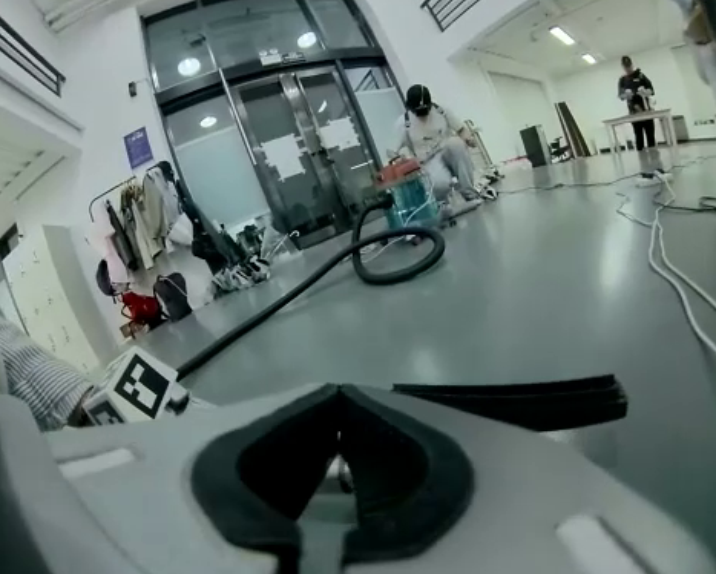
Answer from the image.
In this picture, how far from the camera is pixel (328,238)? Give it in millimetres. The camera is 3143 millimetres from pixel (328,238).
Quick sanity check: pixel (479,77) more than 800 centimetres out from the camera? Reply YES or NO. NO
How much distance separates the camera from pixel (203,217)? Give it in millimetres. It's 2053 millimetres away.
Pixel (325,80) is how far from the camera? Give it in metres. About 2.651 metres from the camera.
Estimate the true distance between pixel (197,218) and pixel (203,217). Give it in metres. Roughly 0.068 metres.
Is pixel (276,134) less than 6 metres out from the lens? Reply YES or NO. YES
